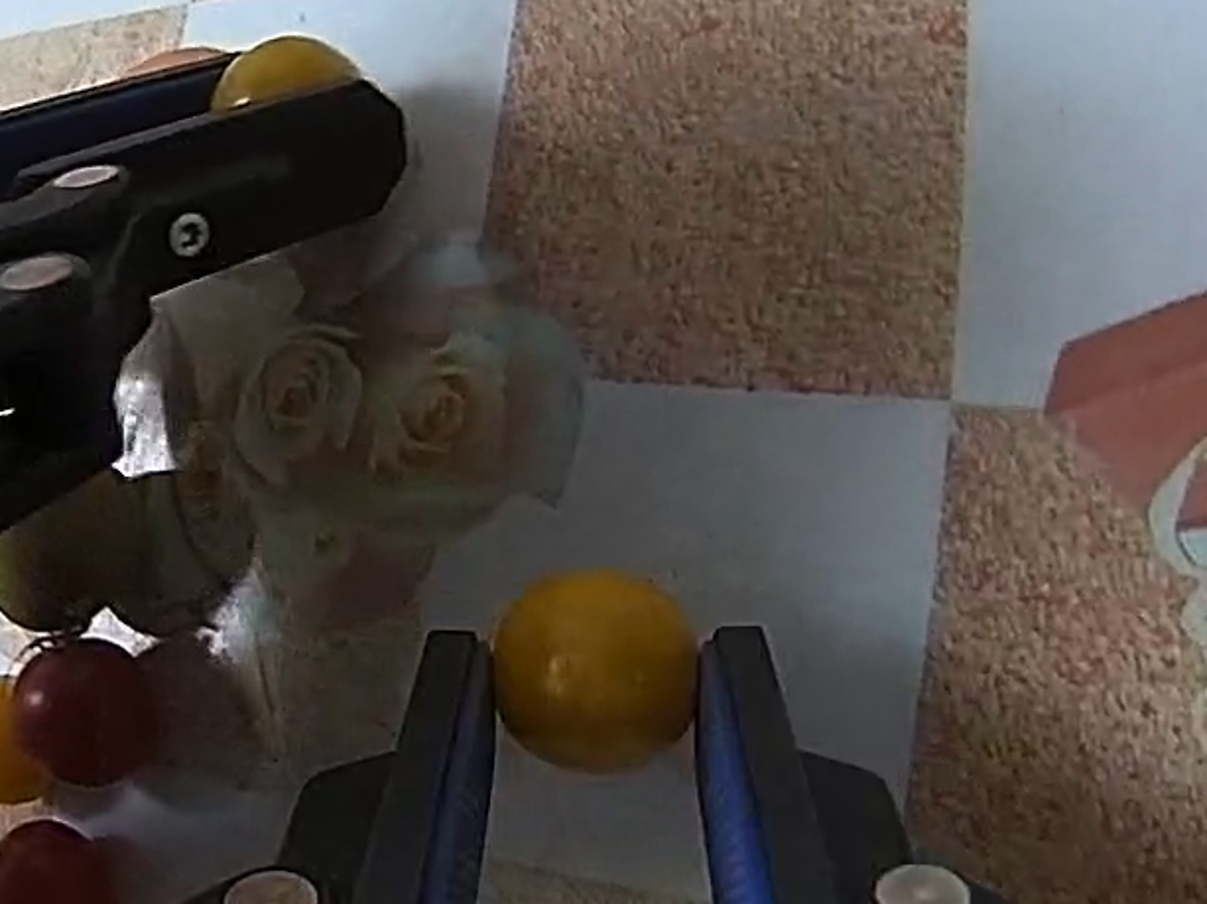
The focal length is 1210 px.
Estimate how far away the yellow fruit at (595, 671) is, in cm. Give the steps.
Actual size ~ 2.0 cm
Endpoints: (595, 570), (595, 771)
Apparent size = 771 - 570 = 201 px
Distance = focal length * actual size / apparent size = 1210 * 2.0 / 201 = 12.0 cm
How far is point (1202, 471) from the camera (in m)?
0.13
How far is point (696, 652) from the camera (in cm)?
12.0
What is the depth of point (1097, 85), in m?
0.14
